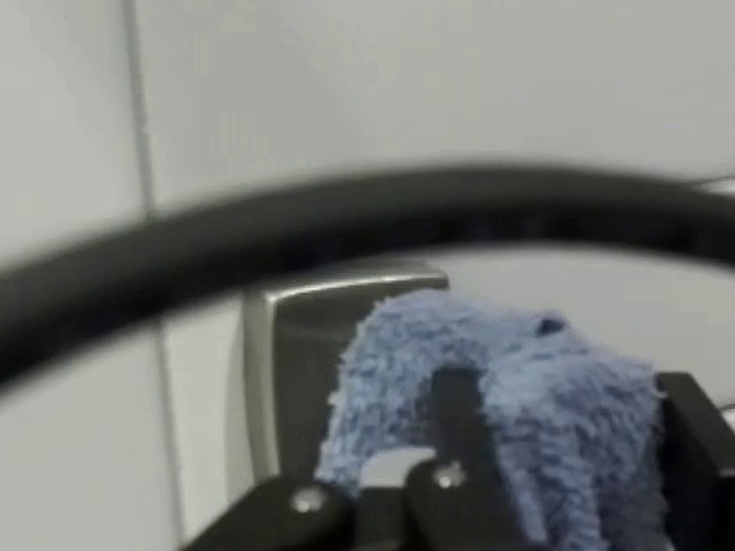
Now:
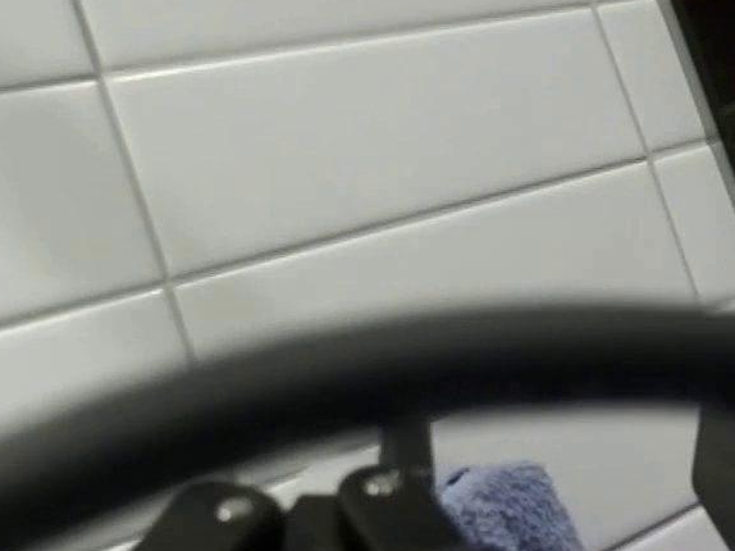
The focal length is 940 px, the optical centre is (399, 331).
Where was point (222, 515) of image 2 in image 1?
on the gripper
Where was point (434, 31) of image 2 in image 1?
out of view
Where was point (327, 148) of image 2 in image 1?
out of view
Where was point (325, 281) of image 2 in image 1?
out of view
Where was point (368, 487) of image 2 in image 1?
on the gripper
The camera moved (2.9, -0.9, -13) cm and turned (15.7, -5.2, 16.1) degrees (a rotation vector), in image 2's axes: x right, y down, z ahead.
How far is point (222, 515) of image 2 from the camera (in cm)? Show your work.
Same point in image 1: it moves with the camera, so can't triangulate
Depth by eye: about 11.6 cm
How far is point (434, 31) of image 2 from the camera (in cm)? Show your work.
Same point in image 1: out of view, so can't triangulate
Depth by eye: about 39.0 cm
